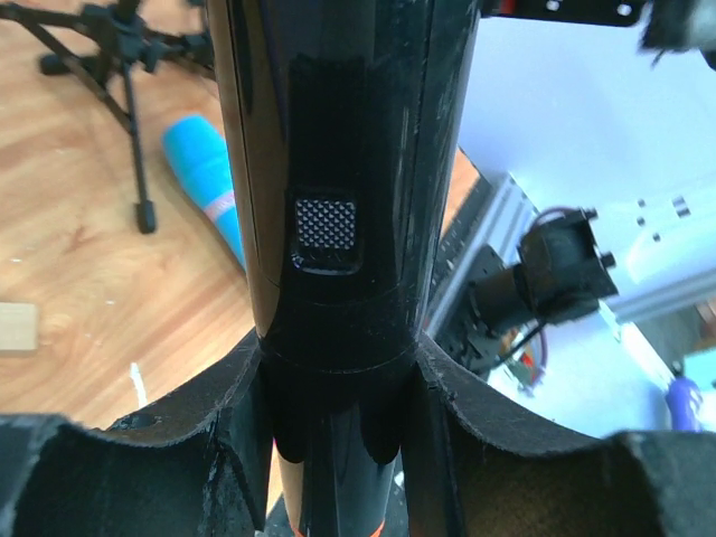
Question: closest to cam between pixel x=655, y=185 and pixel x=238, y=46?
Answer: Pixel x=238, y=46

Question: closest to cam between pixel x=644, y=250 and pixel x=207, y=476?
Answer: Pixel x=207, y=476

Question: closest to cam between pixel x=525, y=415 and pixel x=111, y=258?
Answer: Pixel x=525, y=415

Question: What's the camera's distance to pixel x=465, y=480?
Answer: 6.6 centimetres

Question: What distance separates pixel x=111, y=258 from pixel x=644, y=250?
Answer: 40.7 centimetres

